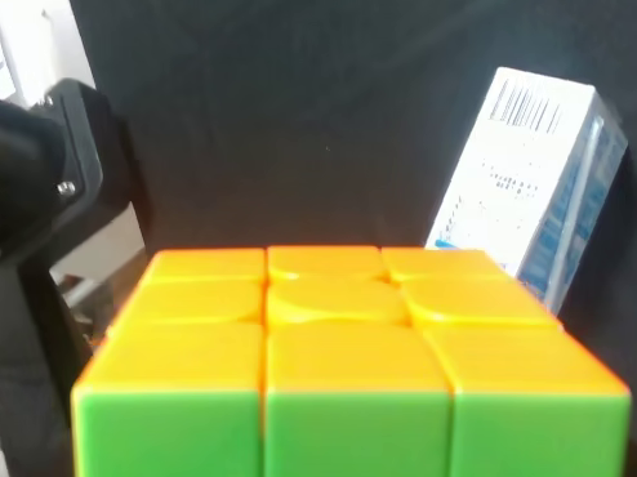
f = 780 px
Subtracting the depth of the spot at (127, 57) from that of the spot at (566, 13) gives -155 millimetres.
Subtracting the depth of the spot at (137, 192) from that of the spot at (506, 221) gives -195 millimetres.
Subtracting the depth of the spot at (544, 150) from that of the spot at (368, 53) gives 127 millimetres.
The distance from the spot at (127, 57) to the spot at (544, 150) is 324 millimetres.
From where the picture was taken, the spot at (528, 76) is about 303 millimetres away.
